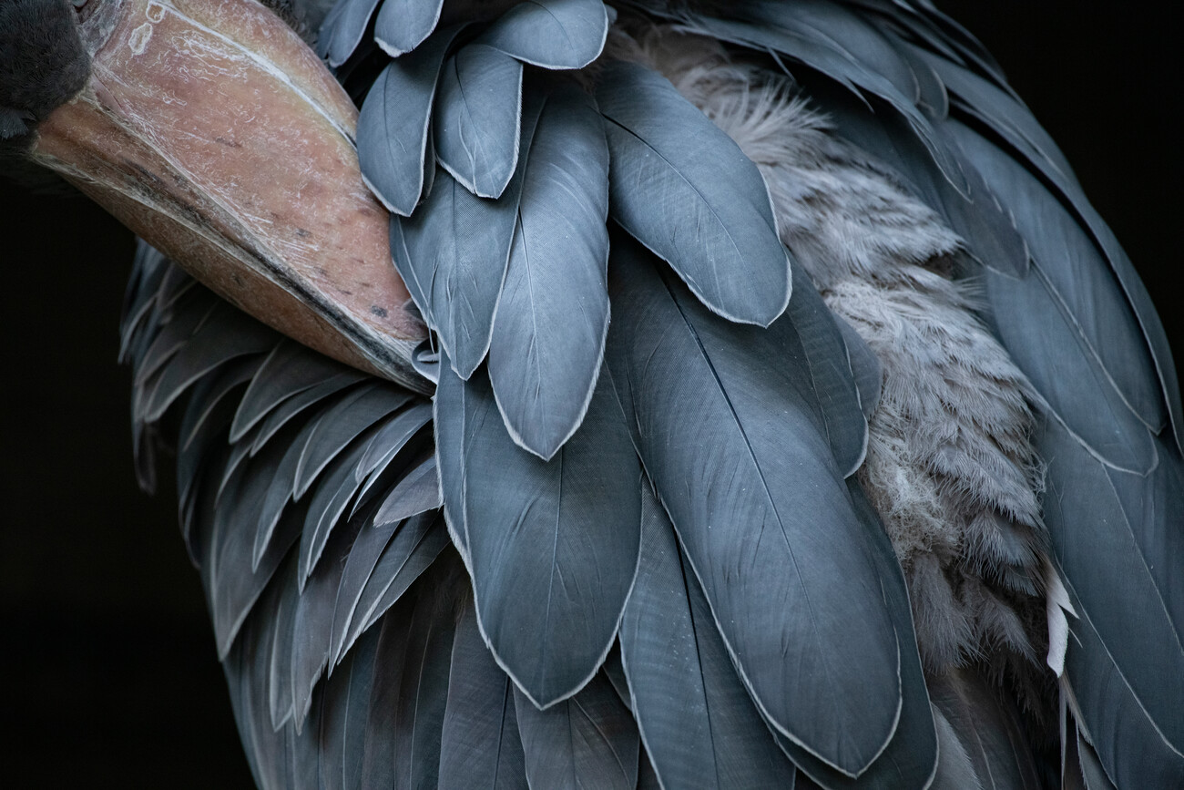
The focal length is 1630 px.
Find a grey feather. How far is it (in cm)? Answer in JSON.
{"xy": [758, 512], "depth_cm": 62.5}
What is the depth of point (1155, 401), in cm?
74.4
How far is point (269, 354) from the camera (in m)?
0.764
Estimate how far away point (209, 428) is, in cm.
81.1
